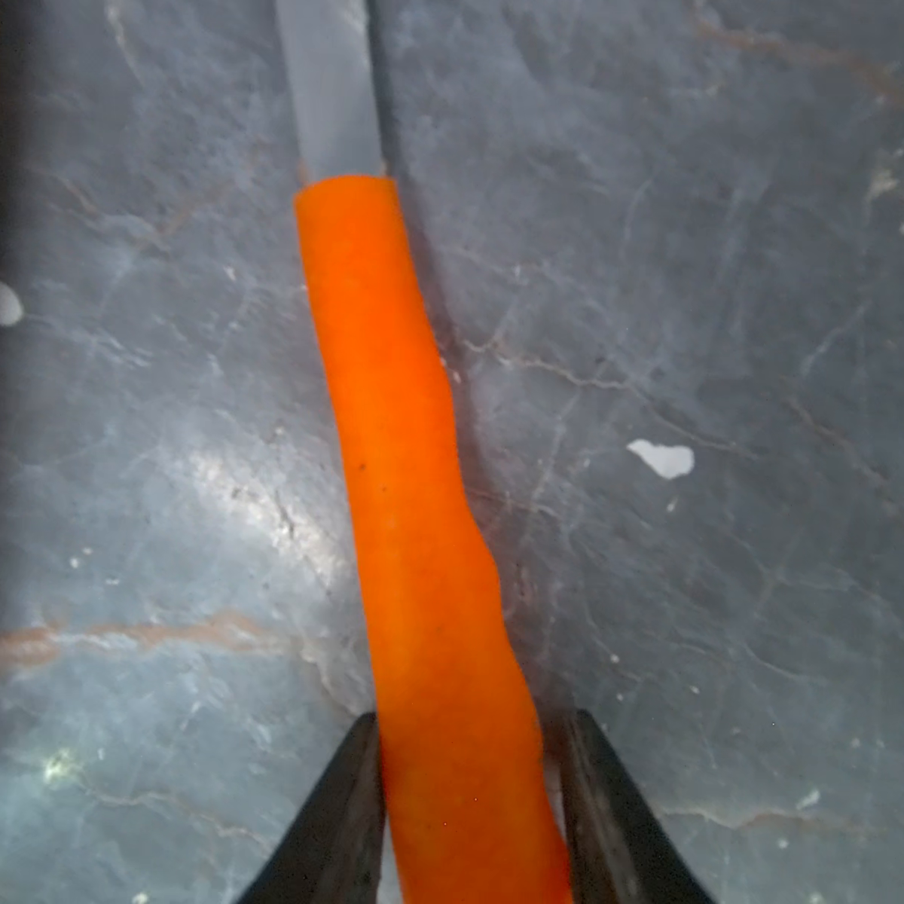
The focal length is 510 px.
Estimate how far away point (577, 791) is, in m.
0.084
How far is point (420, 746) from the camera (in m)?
0.079
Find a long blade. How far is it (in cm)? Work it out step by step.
Position in the image: (350, 142)
Opposite edges: (290, 92), (372, 82)
Apparent size = sqrt((372 - 290)^2 + (92 - 82)^2) = 83 px
True size: about 1.3 cm
Distance from the camera = focal length * true size / apparent size = 510 * 1.3 / 83 = 8.0 cm
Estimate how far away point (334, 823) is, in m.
0.068
